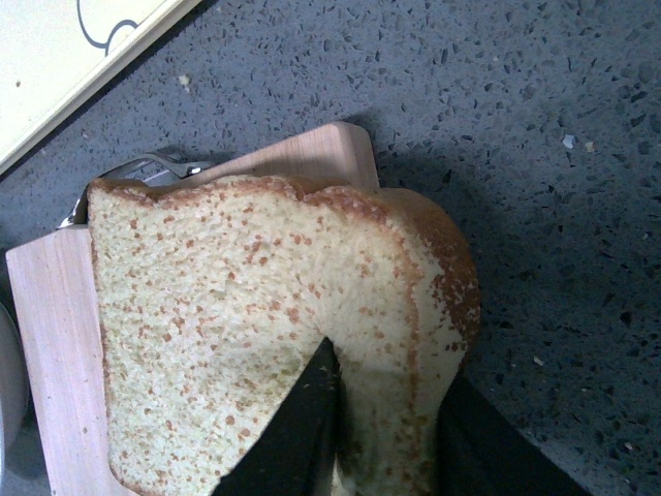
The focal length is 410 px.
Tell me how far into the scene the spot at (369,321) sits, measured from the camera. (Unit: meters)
about 0.080 m
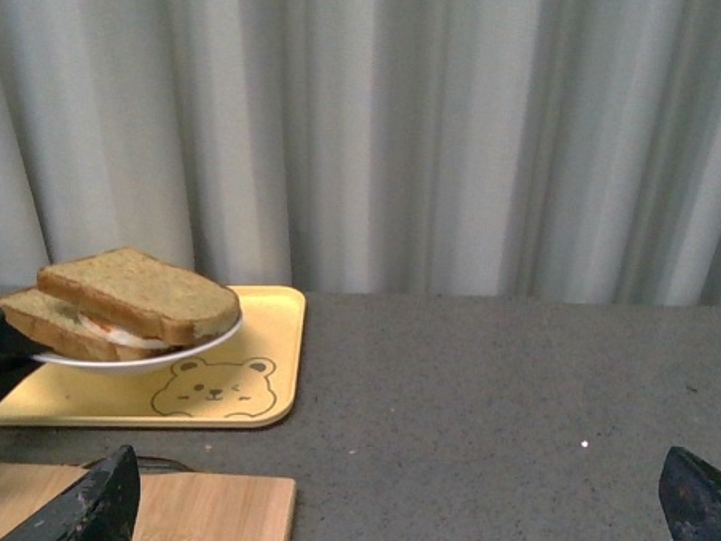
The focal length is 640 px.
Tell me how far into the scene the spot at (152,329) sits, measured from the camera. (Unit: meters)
about 0.463 m
